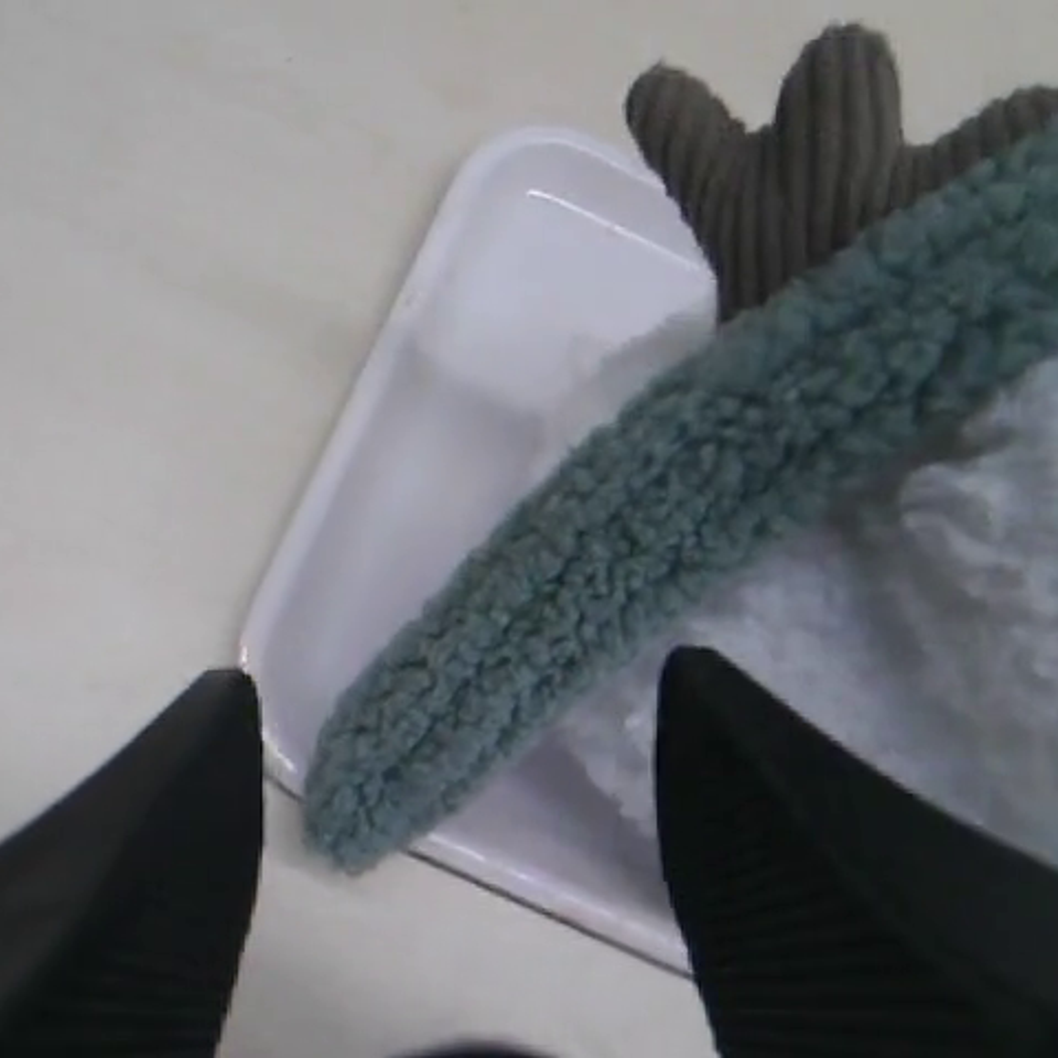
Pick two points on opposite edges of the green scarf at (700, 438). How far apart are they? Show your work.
Real size ≈ 3.1 cm
Edges: (657, 378), (773, 539)
Size in the image = √((773 − 657)² + (539 − 378)²) = 198 px
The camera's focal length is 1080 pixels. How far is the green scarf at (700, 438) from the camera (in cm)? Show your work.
Distance from the camera = focal length × real size ÷ size in the image = 1080 × 3.1 ÷ 198 = 16.9 cm
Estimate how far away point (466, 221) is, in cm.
31.0
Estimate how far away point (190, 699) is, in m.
0.107
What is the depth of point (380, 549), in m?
0.273
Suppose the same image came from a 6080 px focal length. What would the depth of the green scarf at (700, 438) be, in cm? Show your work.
Distance from the camera = focal length × real size ÷ size in the image = 6080 × 3.1 ÷ 198 = 95.2 cm
